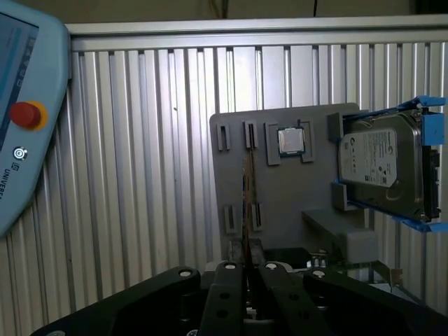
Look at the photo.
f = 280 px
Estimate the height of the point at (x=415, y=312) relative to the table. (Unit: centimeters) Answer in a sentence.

Measured up from the table, the point at (x=415, y=312) is at 30.8 cm.

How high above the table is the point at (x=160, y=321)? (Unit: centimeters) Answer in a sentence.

Measured up from the table, the point at (x=160, y=321) is at 29.0 cm.

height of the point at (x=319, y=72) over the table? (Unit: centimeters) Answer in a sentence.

Relative to the table, the height of the point at (x=319, y=72) is 0.0 cm.

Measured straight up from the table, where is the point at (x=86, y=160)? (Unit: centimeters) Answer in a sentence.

Relative to the table, the height of the point at (x=86, y=160) is 0.0 cm.

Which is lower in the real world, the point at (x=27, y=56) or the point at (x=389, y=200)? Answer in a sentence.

Of the point at (x=27, y=56) and the point at (x=389, y=200), the point at (x=27, y=56) is lower.

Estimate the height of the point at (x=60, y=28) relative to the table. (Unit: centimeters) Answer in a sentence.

Measured up from the table, the point at (x=60, y=28) is at 2.9 cm.

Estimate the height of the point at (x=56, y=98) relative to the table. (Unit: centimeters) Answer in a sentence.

The point at (x=56, y=98) is 3.0 cm above the table.

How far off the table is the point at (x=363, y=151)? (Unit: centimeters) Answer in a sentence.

Measured up from the table, the point at (x=363, y=151) is at 7.4 cm.

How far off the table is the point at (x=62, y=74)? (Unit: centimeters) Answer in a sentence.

Relative to the table, the height of the point at (x=62, y=74) is 3.0 cm.

